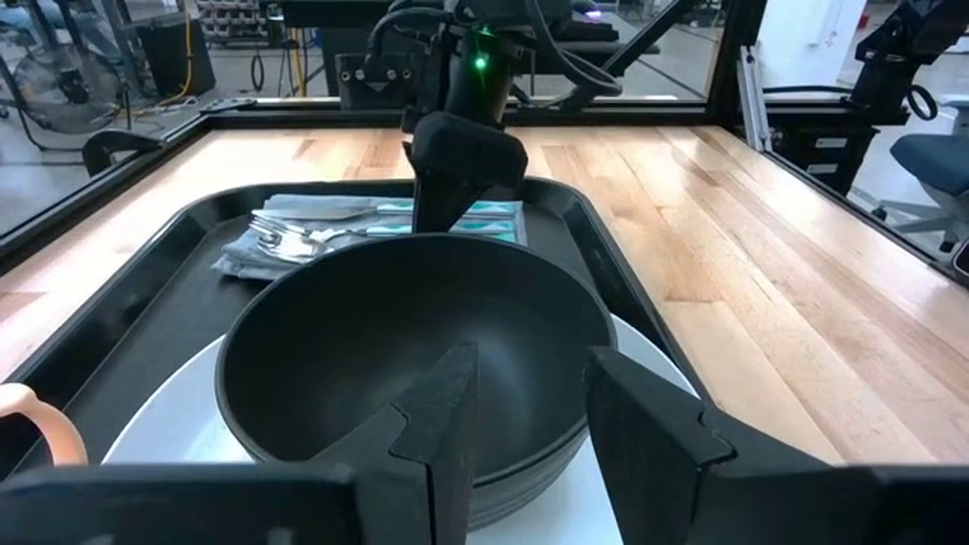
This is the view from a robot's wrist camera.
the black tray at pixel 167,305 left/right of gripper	Left
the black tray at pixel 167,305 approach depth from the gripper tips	225 millimeters
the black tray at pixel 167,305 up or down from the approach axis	Down
